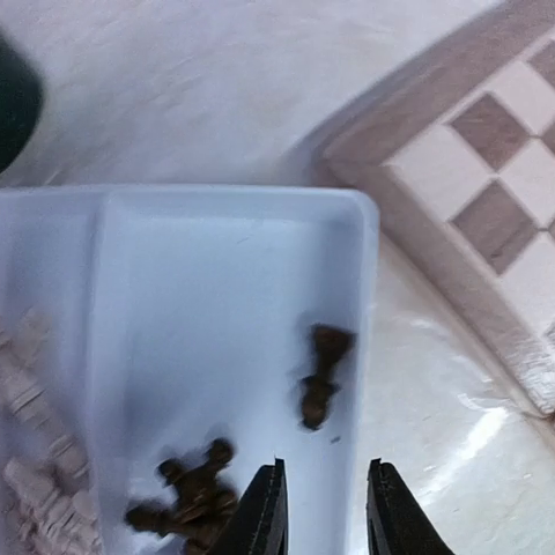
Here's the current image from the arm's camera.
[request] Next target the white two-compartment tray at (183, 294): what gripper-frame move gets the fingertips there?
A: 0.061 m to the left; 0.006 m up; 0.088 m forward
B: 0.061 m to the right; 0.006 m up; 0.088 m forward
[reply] A: 0.061 m to the left; 0.006 m up; 0.088 m forward
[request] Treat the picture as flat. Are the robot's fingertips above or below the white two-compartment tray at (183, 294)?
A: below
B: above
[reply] A: below
